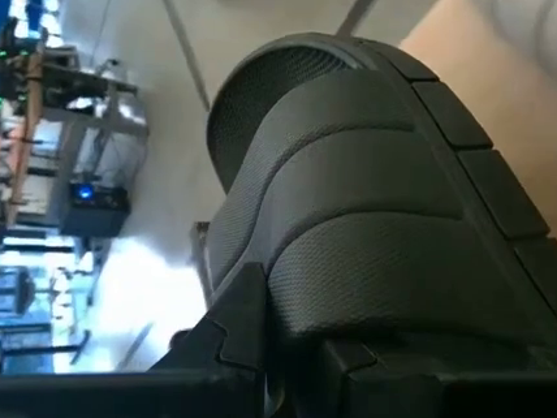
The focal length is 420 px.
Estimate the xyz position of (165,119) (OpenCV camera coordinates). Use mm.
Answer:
(-752, -596, 2750)

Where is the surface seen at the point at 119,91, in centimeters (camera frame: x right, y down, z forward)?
(-127.6, -93.6, 326.6)

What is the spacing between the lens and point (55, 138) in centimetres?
325.2

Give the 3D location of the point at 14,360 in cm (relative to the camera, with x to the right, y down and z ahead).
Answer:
(-240.1, 137.8, 360.9)

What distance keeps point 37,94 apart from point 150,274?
1.503 m

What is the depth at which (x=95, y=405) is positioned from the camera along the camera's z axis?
0.110 ft

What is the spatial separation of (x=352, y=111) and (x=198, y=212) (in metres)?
2.231

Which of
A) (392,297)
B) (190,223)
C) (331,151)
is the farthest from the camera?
(190,223)

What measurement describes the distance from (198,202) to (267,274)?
7.377ft

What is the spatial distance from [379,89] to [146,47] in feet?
11.224

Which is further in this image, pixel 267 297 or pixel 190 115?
pixel 190 115

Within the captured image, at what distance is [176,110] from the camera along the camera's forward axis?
2.632 m

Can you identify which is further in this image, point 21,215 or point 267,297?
point 21,215

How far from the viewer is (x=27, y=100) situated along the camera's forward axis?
285.3cm

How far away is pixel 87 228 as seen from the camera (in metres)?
3.192

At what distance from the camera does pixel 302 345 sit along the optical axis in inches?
3.01

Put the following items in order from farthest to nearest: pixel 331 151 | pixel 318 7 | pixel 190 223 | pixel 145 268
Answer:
1. pixel 145 268
2. pixel 190 223
3. pixel 318 7
4. pixel 331 151

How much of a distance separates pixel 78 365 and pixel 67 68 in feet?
8.906

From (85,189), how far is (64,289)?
50.58 inches

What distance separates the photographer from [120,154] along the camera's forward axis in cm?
330.6

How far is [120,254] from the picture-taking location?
3220 millimetres

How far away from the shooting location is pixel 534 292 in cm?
8.5

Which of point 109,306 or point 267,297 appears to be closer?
point 267,297
